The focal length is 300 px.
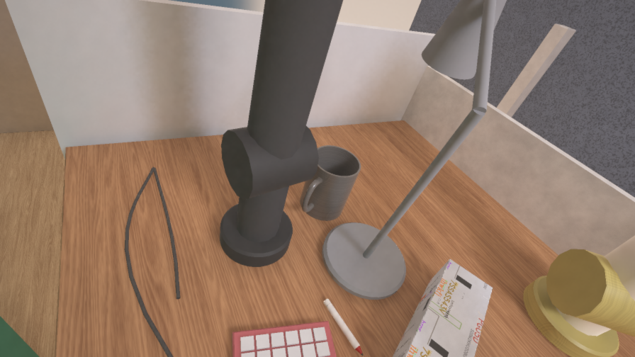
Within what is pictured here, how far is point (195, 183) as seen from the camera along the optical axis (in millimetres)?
573

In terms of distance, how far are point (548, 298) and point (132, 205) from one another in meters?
0.724

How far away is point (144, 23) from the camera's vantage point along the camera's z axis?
0.505 m

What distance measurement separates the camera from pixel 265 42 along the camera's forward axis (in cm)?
28.2

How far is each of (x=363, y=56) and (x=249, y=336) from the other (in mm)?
664

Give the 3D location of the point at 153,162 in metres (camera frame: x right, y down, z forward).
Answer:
(-0.318, -0.031, 0.588)

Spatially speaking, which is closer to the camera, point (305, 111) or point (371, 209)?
point (305, 111)

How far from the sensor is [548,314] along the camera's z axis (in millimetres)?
501

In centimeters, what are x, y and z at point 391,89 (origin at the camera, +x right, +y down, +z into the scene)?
(21.8, -26.2, 89.2)

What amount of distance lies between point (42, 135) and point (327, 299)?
2.068 meters

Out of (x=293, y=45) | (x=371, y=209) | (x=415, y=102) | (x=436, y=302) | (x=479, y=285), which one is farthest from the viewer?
(x=415, y=102)

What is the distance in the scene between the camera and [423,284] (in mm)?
528

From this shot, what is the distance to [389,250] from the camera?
0.543 m

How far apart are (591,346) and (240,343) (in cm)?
53.6

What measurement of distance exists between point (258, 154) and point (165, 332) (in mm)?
253

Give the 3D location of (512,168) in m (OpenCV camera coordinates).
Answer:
(0.469, -0.023, 0.731)

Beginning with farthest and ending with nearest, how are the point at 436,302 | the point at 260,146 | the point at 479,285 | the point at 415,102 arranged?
the point at 415,102 → the point at 479,285 → the point at 436,302 → the point at 260,146

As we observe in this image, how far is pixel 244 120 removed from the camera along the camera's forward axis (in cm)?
72.4

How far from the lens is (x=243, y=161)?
1.161 feet

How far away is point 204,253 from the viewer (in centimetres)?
47.2

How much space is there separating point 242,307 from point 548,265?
632 mm

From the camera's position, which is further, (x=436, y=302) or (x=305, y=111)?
(x=436, y=302)
